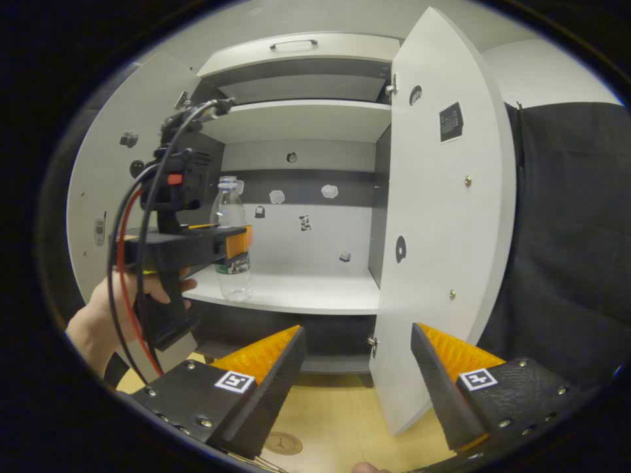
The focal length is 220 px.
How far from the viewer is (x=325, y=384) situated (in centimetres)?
45.7

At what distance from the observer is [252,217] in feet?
2.047

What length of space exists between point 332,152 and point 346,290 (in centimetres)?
44.9

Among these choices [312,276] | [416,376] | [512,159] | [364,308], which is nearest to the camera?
[512,159]

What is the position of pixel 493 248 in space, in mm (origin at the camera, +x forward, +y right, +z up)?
(93, 106, -8)

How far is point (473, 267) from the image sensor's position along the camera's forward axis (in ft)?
0.370

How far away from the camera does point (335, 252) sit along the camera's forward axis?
0.621m

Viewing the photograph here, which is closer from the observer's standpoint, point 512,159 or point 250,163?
point 512,159

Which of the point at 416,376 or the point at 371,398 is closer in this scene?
the point at 416,376

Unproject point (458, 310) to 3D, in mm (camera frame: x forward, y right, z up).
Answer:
(123, 106, -65)

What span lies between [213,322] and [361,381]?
0.498 m

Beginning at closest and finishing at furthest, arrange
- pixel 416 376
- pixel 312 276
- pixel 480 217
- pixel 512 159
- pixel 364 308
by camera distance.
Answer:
pixel 512 159 → pixel 480 217 → pixel 416 376 → pixel 364 308 → pixel 312 276

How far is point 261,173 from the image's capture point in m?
0.608

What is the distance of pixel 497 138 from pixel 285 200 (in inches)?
22.47

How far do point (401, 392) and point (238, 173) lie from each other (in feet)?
2.382

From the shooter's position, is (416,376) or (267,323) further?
(267,323)

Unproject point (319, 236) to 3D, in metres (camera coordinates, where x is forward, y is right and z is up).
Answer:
(0.618, 0.010, -0.001)

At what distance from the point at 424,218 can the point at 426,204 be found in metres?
0.017

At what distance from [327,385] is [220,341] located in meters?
0.335

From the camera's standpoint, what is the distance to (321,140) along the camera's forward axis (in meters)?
0.586

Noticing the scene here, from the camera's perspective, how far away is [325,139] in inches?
22.79

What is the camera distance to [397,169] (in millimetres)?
295

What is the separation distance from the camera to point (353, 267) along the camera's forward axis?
0.623 m
